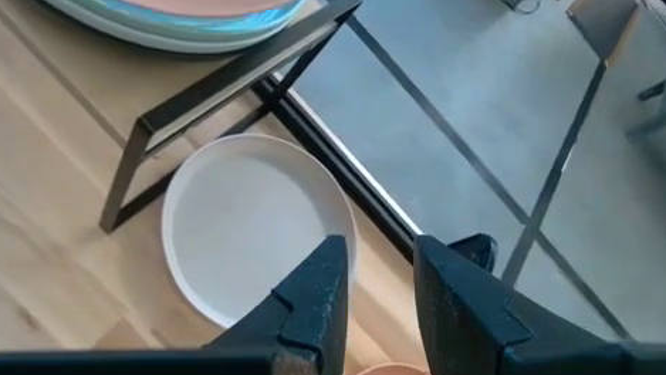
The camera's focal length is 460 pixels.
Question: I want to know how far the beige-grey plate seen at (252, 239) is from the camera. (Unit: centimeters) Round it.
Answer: Approx. 42 cm

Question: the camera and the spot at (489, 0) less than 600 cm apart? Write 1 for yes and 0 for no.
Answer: 1

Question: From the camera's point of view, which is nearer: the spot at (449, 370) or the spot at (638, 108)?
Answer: The spot at (449, 370)

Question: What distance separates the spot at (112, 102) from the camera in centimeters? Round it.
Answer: Approx. 25 cm

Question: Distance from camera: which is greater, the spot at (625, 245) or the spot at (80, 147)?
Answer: The spot at (625, 245)

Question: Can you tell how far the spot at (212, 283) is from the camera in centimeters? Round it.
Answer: Approx. 39 cm

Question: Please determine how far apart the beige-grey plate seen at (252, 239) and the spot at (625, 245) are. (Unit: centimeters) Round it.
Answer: Approx. 261 cm

